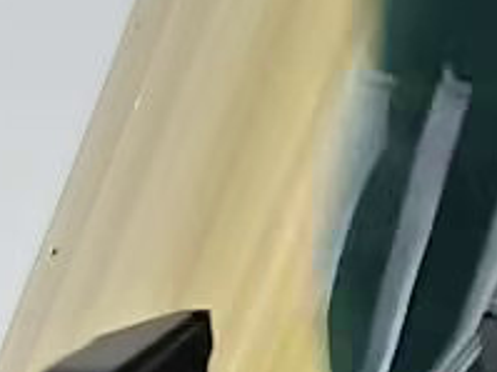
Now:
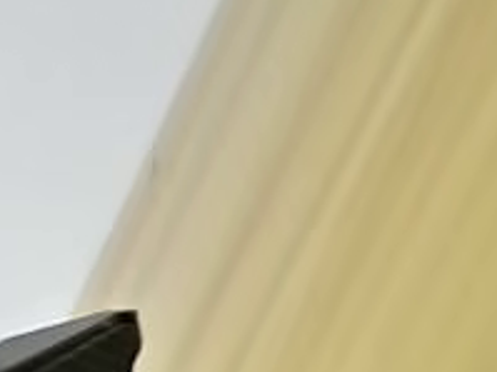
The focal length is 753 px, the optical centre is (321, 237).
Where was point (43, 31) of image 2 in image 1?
out of view
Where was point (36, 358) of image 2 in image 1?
on the gripper
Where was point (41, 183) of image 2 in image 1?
out of view
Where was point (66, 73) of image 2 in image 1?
out of view
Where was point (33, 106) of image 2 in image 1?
out of view
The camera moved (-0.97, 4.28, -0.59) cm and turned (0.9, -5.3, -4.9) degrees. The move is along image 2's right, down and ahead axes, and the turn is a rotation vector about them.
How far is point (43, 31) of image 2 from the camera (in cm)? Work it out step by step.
Match in image 1: out of view, so can't triangulate
Estimated depth ≈ 51.1 cm
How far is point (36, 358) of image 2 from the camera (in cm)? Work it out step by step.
Match in image 1: it moves with the camera, so can't triangulate
Estimated depth ≈ 7.5 cm
